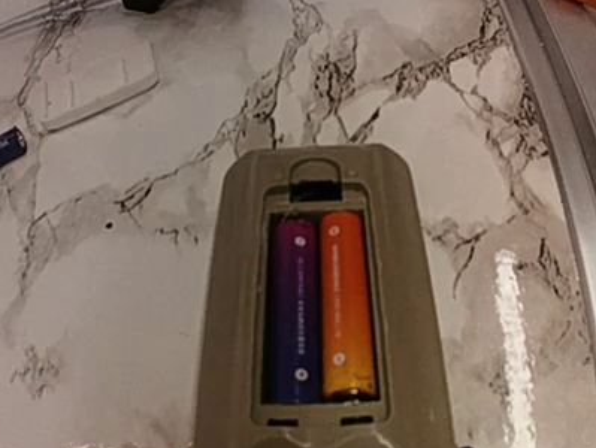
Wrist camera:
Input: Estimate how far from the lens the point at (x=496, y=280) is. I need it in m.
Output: It's about 0.121 metres away.
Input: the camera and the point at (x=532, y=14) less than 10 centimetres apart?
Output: No.
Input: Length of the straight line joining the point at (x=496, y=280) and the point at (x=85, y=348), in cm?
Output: Best guess: 11.0 centimetres.
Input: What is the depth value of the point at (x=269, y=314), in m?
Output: Roughly 0.099 metres.
